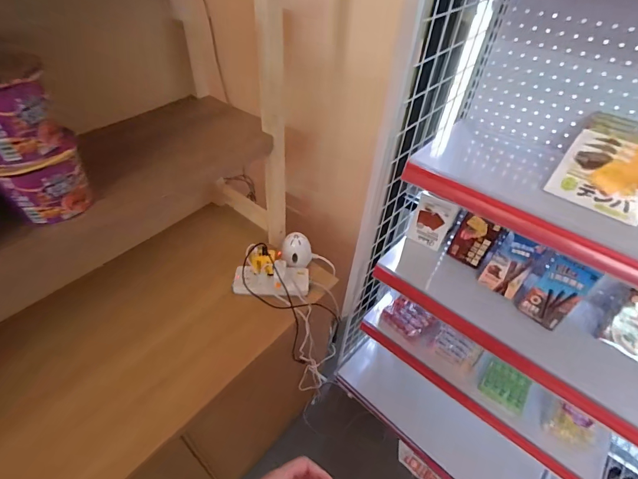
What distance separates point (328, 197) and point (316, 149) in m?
0.18

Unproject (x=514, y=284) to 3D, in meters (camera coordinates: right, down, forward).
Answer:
(0.462, 0.108, 0.865)

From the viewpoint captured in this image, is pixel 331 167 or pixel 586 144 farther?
pixel 331 167

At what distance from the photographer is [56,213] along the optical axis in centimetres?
48.9

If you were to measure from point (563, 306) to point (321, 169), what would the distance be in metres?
0.76

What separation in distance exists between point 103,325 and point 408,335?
0.80m

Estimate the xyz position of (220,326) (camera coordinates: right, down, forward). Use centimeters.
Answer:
(-22.6, 19.8, 78.0)

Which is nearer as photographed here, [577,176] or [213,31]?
[577,176]

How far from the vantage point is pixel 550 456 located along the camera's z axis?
896mm

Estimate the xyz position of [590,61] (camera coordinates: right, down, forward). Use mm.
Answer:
(509, -335, 709)

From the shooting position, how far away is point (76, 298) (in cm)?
74.6

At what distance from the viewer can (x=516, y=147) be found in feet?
2.81

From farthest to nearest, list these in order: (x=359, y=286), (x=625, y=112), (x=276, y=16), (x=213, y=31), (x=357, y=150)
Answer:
1. (x=359, y=286)
2. (x=357, y=150)
3. (x=213, y=31)
4. (x=625, y=112)
5. (x=276, y=16)

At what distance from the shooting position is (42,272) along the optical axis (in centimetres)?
62.6

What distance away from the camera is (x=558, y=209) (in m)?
0.88

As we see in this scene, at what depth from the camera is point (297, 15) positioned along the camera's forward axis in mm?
880

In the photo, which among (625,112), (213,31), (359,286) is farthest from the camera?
(359,286)

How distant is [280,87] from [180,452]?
72.3 centimetres

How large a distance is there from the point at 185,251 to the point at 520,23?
88.3 cm

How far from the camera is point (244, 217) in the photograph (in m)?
0.94

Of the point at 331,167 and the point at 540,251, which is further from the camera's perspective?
the point at 331,167

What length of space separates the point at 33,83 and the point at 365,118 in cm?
88.4

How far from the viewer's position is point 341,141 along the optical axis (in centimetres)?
115.3
